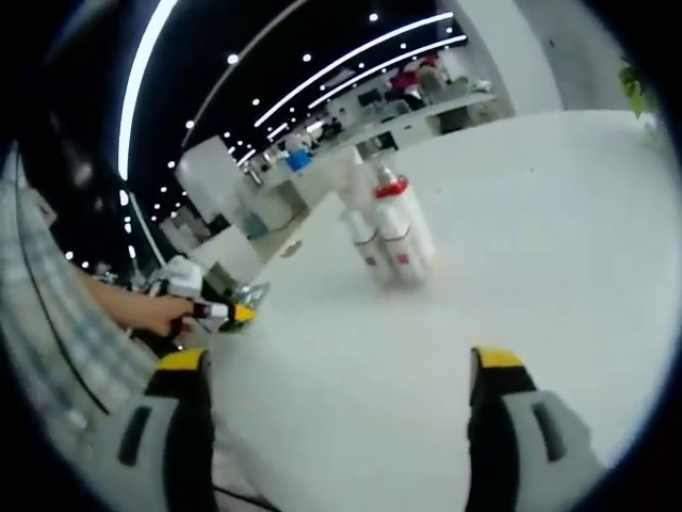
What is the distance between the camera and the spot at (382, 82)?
Approximately 4.42 meters
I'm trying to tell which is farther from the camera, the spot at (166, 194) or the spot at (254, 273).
The spot at (166, 194)
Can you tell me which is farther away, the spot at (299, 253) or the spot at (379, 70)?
The spot at (379, 70)
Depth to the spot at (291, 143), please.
Approximately 4.58 meters
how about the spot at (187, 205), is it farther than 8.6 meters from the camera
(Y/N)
N
